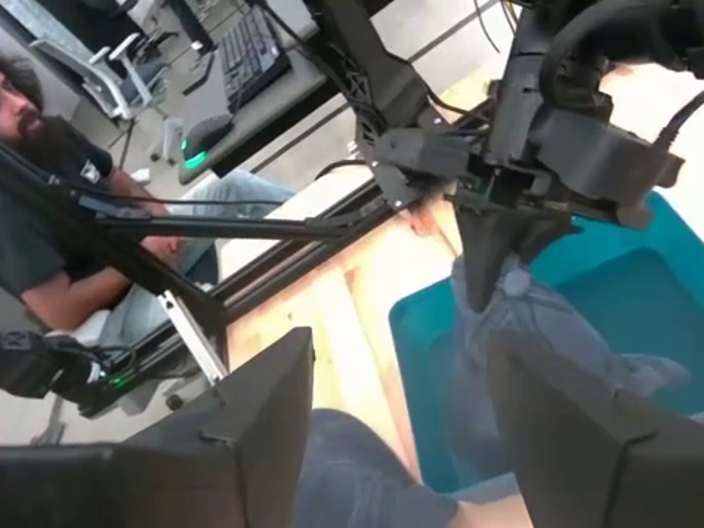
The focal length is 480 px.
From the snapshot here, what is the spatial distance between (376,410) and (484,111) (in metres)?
0.426

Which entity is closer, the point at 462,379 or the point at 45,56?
the point at 462,379

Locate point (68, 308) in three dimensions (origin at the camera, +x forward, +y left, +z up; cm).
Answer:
(111.8, 66.0, -10.4)

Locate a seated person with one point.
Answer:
(30, 219)

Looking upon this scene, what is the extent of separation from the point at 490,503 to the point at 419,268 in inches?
10.67

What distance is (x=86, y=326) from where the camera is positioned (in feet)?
3.736

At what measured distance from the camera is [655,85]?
1.775 feet

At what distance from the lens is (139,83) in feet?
11.666

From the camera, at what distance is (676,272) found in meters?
0.400

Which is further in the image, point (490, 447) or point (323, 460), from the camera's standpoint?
point (323, 460)

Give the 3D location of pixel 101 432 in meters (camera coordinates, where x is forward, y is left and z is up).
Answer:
(2.206, 1.157, -0.779)

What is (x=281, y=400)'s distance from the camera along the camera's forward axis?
2.94 inches

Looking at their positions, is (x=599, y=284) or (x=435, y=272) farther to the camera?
(x=435, y=272)

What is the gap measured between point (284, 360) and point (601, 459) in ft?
0.167

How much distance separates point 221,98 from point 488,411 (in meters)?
0.921

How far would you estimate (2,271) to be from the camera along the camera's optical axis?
1.056 metres

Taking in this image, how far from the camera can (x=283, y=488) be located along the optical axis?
0.080 m

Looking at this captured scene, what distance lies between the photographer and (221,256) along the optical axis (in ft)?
2.639
